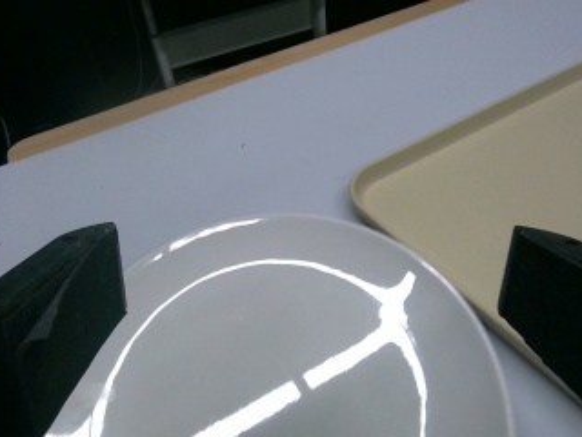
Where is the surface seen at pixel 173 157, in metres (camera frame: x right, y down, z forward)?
(-0.102, -0.053, 0.338)

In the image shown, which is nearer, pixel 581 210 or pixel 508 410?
pixel 508 410

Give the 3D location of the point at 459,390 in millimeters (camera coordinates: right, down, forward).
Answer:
(73, 75, 174)

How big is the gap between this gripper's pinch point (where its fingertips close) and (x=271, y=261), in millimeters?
125

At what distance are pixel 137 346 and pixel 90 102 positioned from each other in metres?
1.549

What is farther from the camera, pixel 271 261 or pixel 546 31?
pixel 546 31

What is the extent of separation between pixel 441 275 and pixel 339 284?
0.174ft

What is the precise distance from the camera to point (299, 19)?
5.721 ft

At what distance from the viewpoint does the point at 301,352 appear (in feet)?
0.632

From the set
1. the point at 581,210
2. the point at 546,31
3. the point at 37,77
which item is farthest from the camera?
the point at 37,77

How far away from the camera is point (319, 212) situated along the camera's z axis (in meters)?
0.268

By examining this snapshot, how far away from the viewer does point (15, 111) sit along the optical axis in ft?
4.797

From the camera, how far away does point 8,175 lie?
13.47 inches

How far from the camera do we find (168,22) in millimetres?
1501

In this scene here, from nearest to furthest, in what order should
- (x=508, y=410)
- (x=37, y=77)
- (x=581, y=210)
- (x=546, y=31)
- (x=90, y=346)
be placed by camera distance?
(x=90, y=346) → (x=508, y=410) → (x=581, y=210) → (x=546, y=31) → (x=37, y=77)

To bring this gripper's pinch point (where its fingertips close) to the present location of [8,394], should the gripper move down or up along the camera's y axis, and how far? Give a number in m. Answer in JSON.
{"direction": "down", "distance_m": 0.018}

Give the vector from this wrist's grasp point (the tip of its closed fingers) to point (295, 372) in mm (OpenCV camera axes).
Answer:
(-2, 65, 72)

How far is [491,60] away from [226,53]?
4.790 ft

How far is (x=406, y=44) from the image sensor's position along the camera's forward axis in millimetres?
473

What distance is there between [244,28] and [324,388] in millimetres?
1735

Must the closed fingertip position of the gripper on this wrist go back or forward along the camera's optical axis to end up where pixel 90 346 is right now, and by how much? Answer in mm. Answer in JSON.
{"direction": "back", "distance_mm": 39}

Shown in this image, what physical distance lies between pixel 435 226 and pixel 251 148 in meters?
0.164

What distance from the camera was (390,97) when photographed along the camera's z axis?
1.240 ft

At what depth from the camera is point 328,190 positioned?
11.21 inches

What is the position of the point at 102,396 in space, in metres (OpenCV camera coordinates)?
(-0.089, 0.084, 0.182)

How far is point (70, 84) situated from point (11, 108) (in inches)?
10.39

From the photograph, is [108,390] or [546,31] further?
[546,31]
